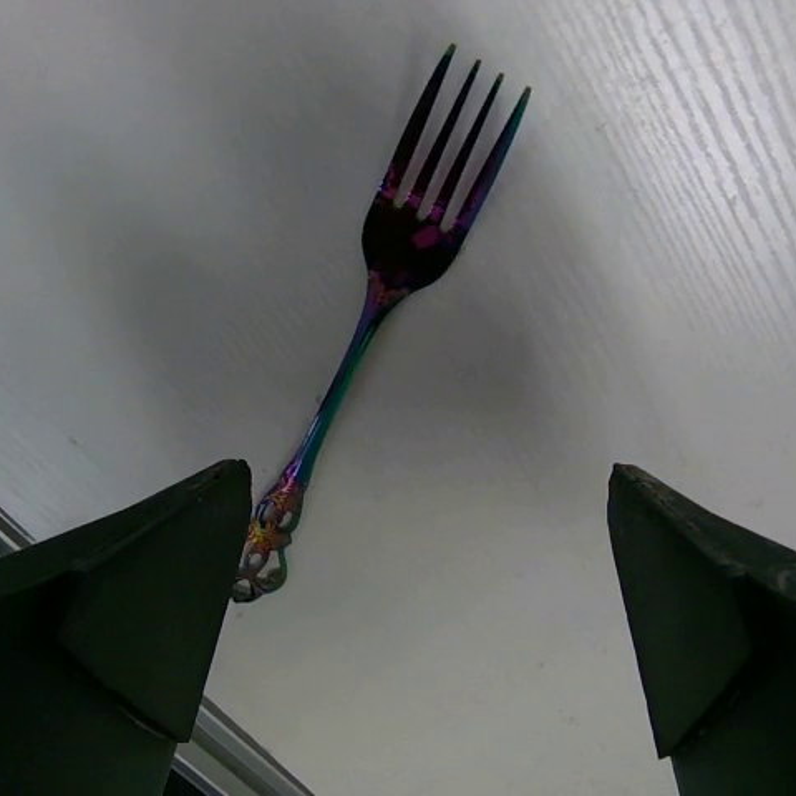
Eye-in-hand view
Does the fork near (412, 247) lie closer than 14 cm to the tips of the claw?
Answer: yes
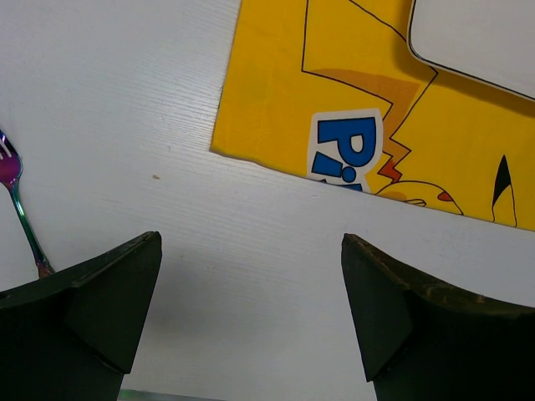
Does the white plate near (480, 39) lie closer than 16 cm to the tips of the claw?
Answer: no
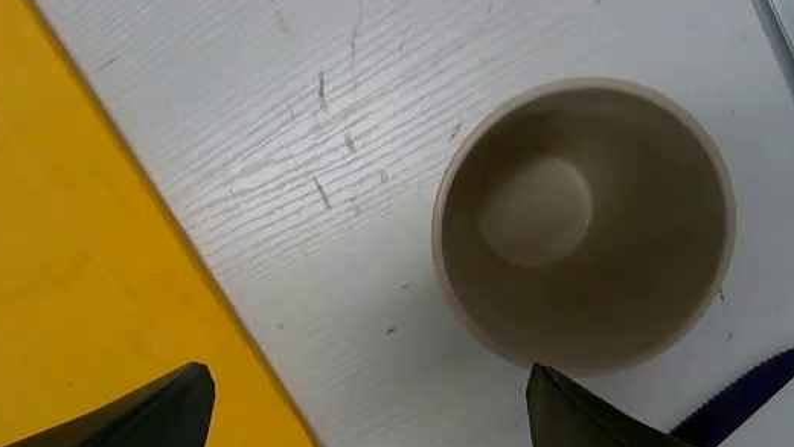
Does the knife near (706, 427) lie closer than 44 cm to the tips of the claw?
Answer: yes
